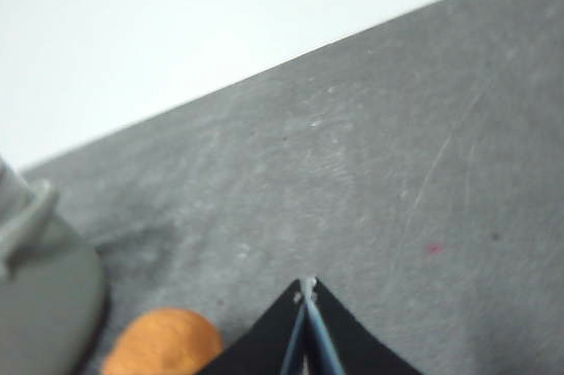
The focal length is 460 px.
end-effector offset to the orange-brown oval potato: Left by 7cm / down by 9cm / forward by 9cm
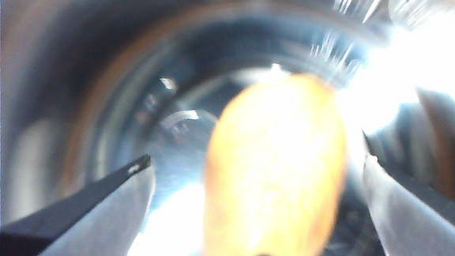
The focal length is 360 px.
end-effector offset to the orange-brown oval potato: Right by 1cm / up by 1cm / back by 1cm
